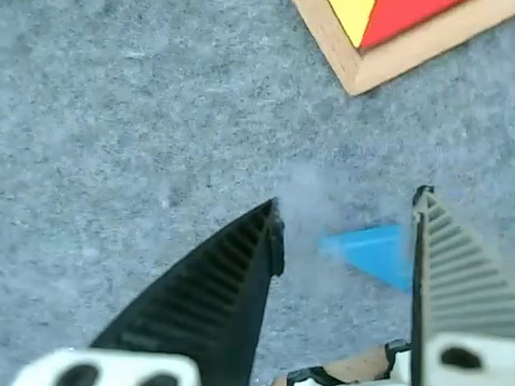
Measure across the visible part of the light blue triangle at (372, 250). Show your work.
True size ≈ 2.1 cm
Endpoints: (363, 270), (384, 225)
Size in pixels = sqrt((384 - 363)^2 + (270 - 225)^2) = 50 px
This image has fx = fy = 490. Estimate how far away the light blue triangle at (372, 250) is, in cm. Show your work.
Distance = focal length * true size / size in pixels = 490 * 2.1 / 50 = 20.6 cm
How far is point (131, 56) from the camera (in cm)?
16.9
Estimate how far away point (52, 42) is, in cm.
16.8
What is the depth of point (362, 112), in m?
0.18
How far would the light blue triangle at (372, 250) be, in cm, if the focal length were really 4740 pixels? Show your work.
Distance = focal length * true size / size in pixels = 4740 * 2.1 / 50 = 199.1 cm
